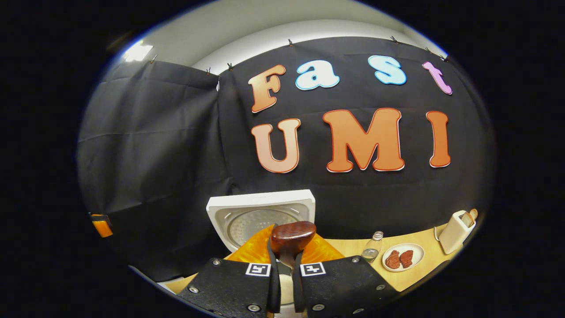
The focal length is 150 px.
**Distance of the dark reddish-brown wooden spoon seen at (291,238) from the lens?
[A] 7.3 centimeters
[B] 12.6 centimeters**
A

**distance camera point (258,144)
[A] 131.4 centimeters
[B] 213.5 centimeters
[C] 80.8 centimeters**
C

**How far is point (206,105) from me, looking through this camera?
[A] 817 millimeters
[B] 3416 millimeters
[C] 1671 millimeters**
A

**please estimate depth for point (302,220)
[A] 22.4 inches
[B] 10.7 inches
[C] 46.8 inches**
B

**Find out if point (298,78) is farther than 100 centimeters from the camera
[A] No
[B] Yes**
A

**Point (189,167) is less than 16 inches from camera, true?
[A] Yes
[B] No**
B

